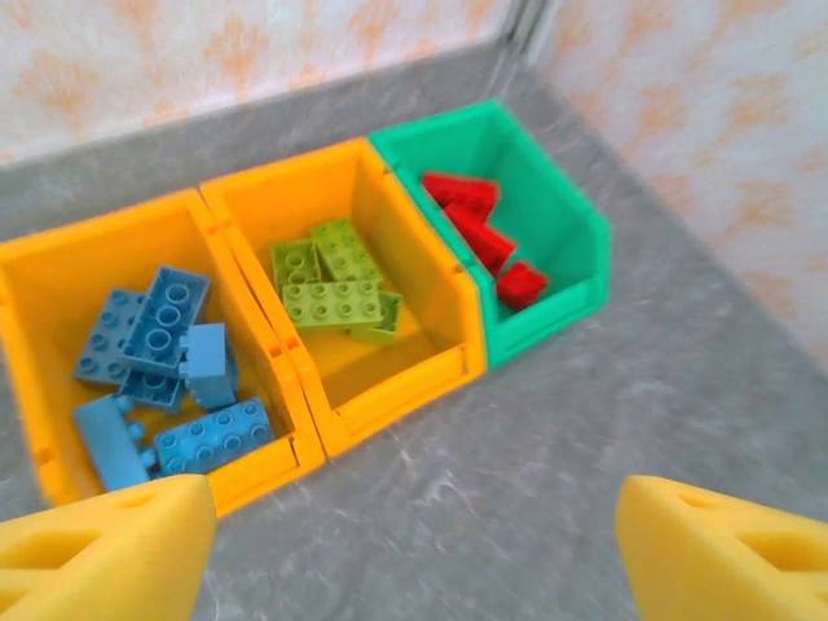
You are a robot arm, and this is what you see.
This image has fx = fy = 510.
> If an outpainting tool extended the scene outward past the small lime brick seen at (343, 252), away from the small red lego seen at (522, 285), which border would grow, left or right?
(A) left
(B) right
(A)
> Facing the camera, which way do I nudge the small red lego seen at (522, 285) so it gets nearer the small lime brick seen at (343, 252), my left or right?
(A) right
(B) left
(A)
